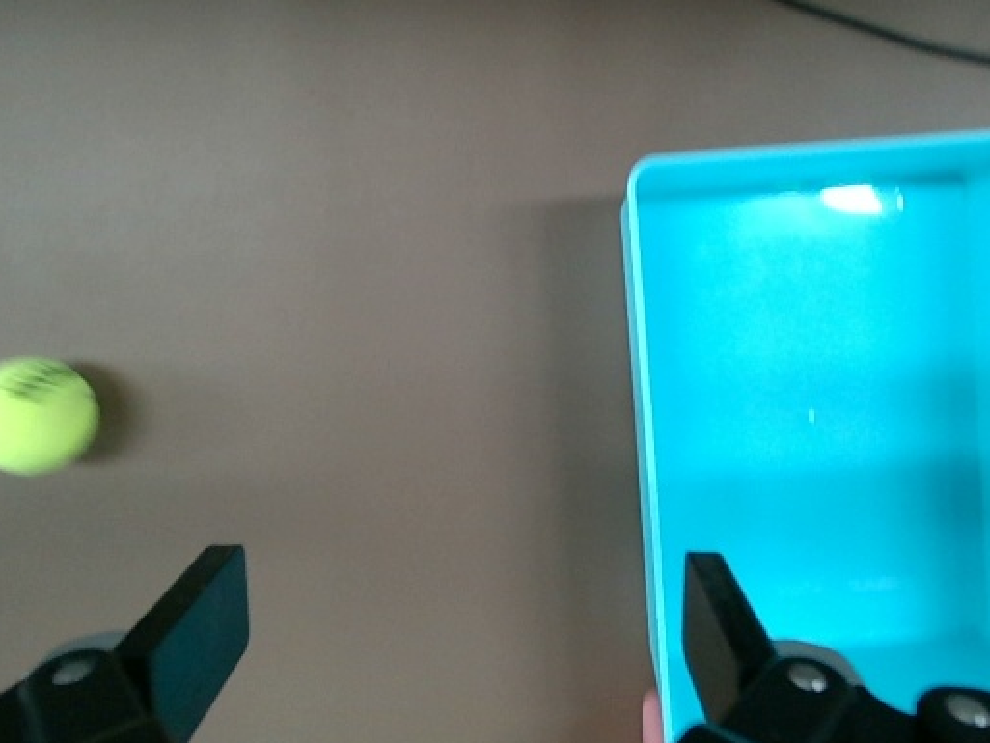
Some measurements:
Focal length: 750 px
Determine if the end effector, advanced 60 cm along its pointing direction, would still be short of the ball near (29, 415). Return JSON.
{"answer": false}
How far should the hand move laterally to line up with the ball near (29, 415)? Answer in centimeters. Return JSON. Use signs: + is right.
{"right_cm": -27.0}
